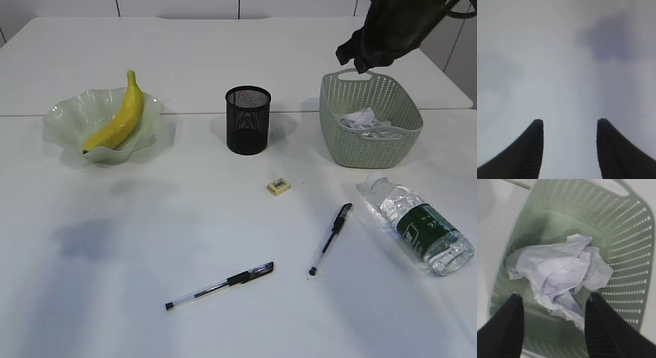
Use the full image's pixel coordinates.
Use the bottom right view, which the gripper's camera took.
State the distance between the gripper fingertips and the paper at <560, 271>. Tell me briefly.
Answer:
0.148 meters in a straight line.
